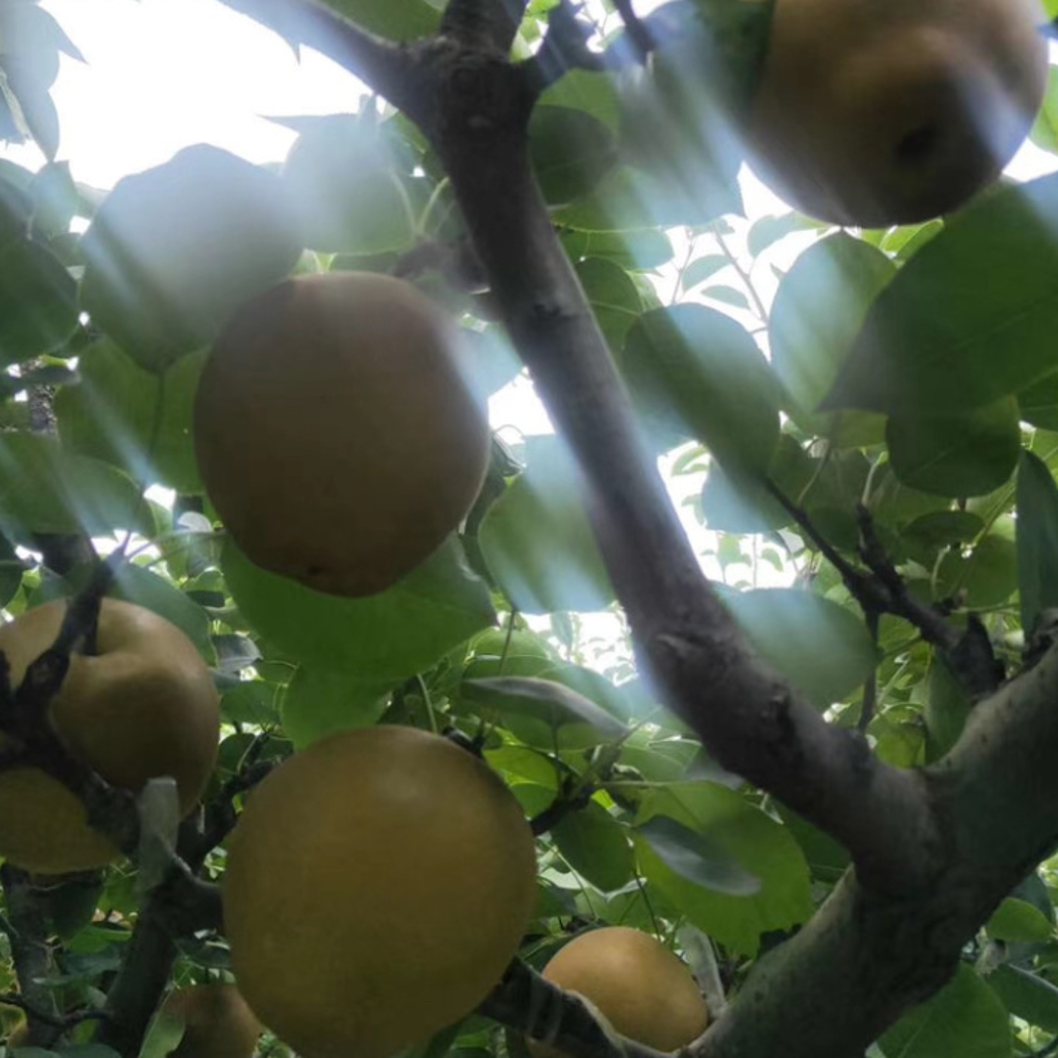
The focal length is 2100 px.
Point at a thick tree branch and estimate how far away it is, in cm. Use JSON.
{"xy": [642, 503], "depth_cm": 57.8}
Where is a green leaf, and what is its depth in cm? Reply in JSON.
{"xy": [366, 622], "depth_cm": 71.6}
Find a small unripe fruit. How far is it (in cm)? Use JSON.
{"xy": [630, 1011], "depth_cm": 82.7}
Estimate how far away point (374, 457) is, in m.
0.632
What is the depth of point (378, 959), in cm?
64.7
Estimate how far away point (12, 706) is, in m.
0.671
